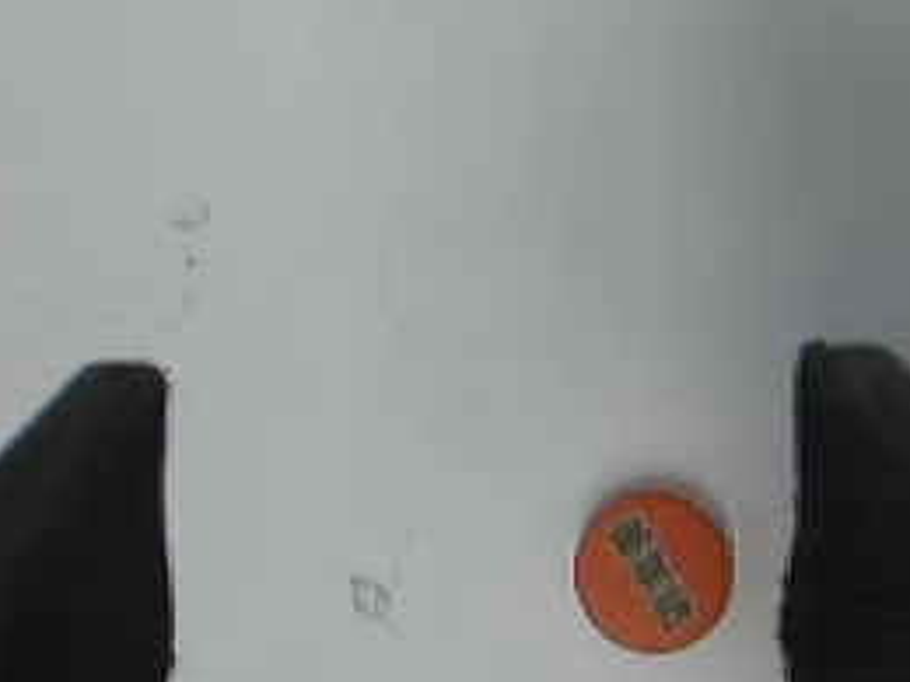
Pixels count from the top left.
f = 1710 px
Prompt: In this picture, how far from the camera is the cap at 652,564?
Response: approx. 31.3 cm

Prompt: Does the width of the cap at 652,564 exceed 6 cm? Answer yes or no.
Response: no

